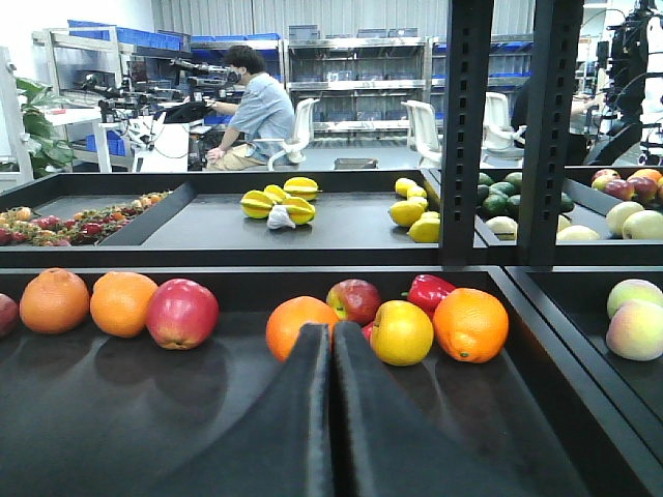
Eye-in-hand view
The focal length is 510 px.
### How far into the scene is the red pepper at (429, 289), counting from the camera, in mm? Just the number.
744

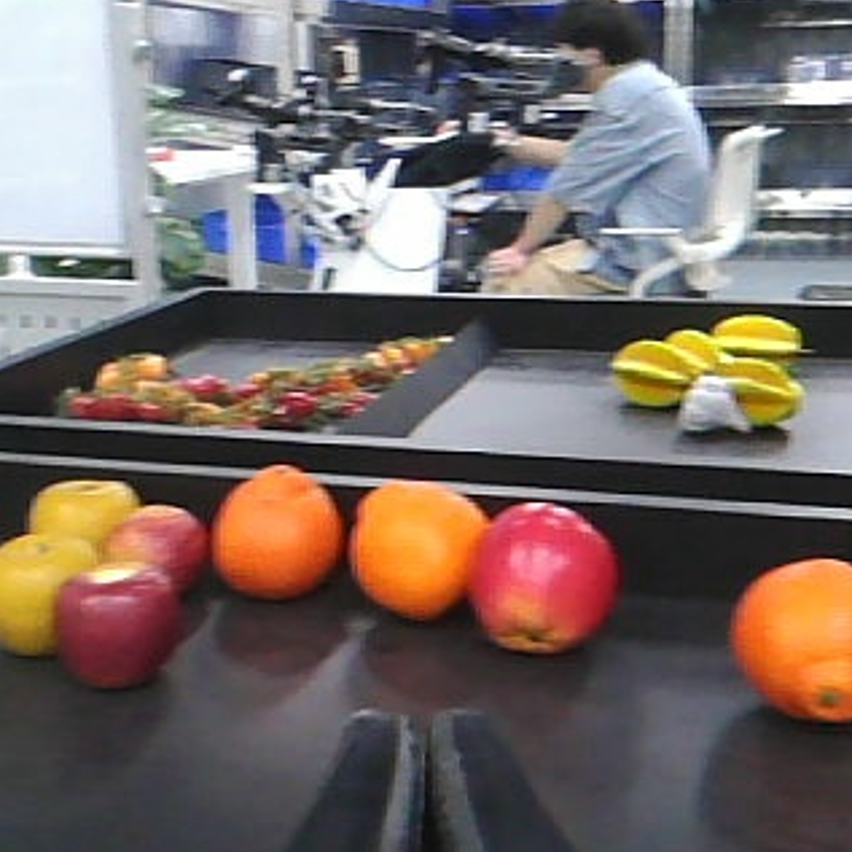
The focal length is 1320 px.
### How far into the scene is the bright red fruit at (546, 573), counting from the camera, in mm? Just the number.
823

